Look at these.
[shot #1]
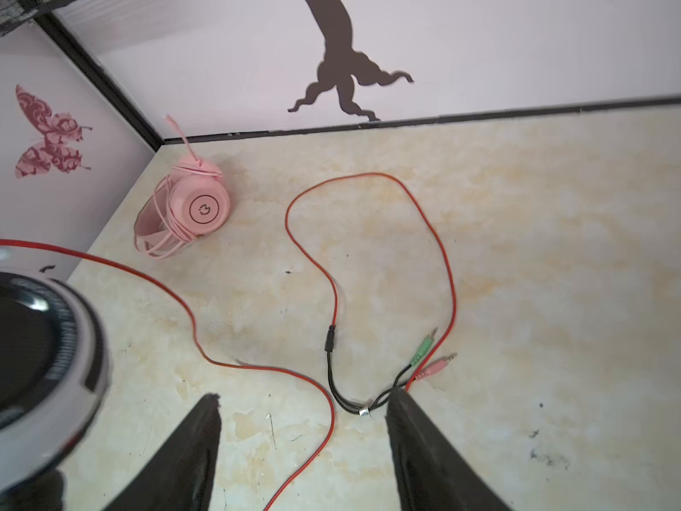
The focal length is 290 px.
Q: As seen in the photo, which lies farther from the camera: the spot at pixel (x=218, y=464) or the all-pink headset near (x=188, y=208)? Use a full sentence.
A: Between the spot at pixel (x=218, y=464) and the all-pink headset near (x=188, y=208), the one lying at greater depth is the all-pink headset near (x=188, y=208).
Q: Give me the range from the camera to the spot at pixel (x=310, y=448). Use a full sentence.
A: Along the camera's viewing axis, the spot at pixel (x=310, y=448) is 31.9 centimetres out.
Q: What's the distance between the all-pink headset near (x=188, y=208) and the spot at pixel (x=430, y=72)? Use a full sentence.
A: The Euclidean distance from the all-pink headset near (x=188, y=208) to the spot at pixel (x=430, y=72) measures 45.4 centimetres.
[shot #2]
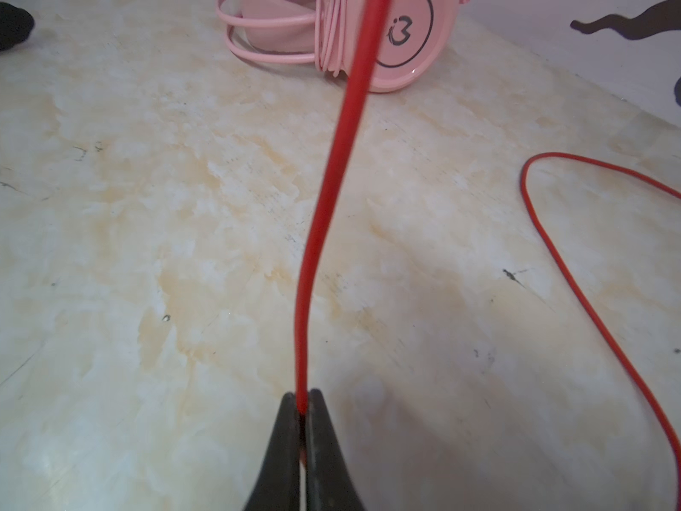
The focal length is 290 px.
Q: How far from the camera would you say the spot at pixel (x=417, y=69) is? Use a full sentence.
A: In this image, the depth of the spot at pixel (x=417, y=69) is roughly 25.6 centimetres.
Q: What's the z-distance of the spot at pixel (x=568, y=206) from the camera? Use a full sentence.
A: The camera sees the spot at pixel (x=568, y=206) at a depth of 24.2 centimetres.
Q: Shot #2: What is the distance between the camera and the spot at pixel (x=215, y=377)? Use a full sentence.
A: The spot at pixel (x=215, y=377) has a depth from the camera of 13.5 centimetres.
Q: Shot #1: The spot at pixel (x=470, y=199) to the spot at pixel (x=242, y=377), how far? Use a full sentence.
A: Going straight from the spot at pixel (x=470, y=199) to the spot at pixel (x=242, y=377) covers 38.3 centimetres.
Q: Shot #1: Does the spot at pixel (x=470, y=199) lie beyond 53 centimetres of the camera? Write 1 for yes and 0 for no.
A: 0
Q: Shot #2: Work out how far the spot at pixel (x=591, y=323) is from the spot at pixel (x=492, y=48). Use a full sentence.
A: The straight-line distance between the spot at pixel (x=591, y=323) and the spot at pixel (x=492, y=48) is 31.6 centimetres.
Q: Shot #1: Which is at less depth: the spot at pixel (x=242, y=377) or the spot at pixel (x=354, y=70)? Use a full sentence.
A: Of the spot at pixel (x=242, y=377) and the spot at pixel (x=354, y=70), the camera is closer to the spot at pixel (x=242, y=377).
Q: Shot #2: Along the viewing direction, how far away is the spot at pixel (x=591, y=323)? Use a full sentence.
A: Seen from the camera, the spot at pixel (x=591, y=323) lies at a depth of 19.4 centimetres.
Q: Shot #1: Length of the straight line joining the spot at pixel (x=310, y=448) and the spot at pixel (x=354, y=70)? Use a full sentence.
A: A straight line from the spot at pixel (x=310, y=448) to the spot at pixel (x=354, y=70) would be 54.4 centimetres long.
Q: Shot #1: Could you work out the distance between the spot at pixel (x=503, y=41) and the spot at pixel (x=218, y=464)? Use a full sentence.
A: Going straight from the spot at pixel (x=503, y=41) to the spot at pixel (x=218, y=464) covers 64.7 centimetres.
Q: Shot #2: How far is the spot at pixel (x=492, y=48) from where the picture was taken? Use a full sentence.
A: The depth of the spot at pixel (x=492, y=48) is 35.9 centimetres.
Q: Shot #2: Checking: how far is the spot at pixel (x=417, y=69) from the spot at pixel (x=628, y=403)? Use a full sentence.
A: As the crow flies, the spot at pixel (x=417, y=69) to the spot at pixel (x=628, y=403) is 25.1 centimetres.
